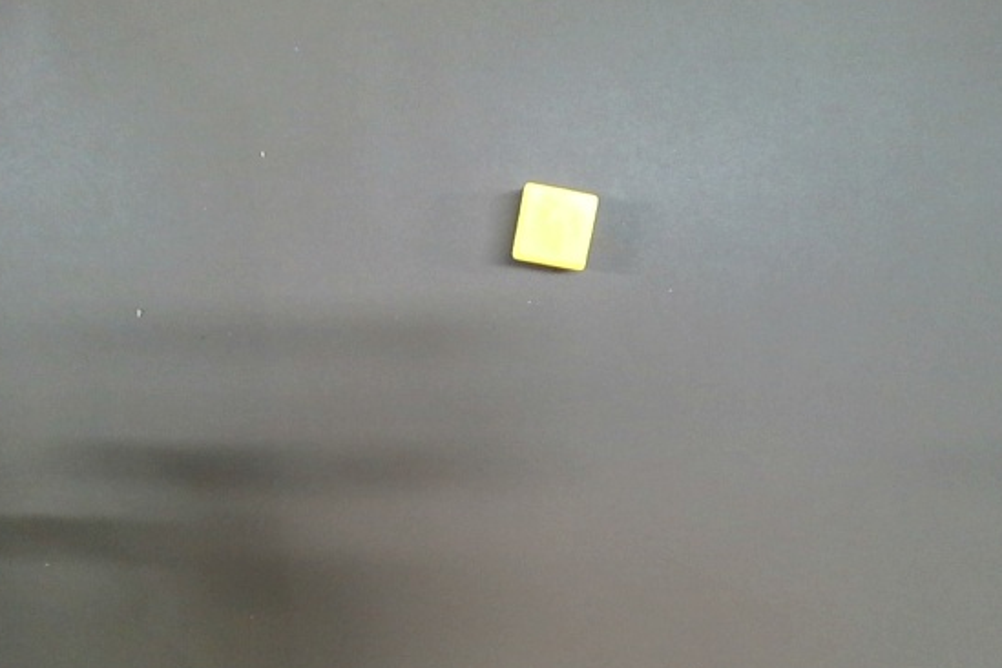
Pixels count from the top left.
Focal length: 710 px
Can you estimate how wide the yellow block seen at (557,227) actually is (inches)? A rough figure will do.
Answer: The physical width of the yellow block seen at (557,227) comes out to 2 in.
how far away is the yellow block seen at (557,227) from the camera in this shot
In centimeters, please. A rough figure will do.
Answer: The z-distance from the camera to the yellow block seen at (557,227) is 47 cm.
